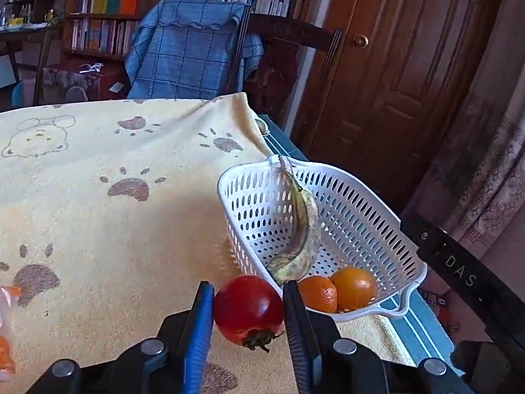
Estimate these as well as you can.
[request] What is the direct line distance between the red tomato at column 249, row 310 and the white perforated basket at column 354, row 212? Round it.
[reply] Close to 0.23m.
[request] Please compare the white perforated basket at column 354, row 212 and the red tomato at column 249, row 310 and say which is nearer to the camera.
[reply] The red tomato is closest.
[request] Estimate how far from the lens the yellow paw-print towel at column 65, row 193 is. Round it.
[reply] Maybe 0.28m.
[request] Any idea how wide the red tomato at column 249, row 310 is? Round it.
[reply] That'd be about 0.03m.
